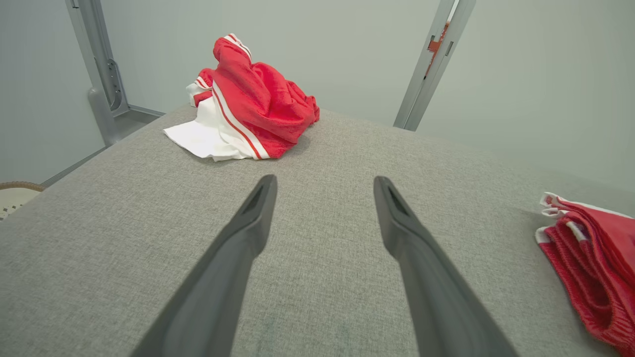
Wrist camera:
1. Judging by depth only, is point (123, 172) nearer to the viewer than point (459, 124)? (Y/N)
Y.
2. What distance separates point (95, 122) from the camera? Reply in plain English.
Estimated at 62.8 cm.
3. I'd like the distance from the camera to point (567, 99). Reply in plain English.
I'd say 61.7 cm.
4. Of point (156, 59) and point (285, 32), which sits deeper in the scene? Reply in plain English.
Point (156, 59) is the farther one.
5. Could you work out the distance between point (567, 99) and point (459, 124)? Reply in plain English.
~27.2 cm
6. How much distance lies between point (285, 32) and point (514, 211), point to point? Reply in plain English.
Approximately 66.0 cm.
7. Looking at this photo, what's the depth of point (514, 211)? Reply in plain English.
Looks like 28.2 cm.
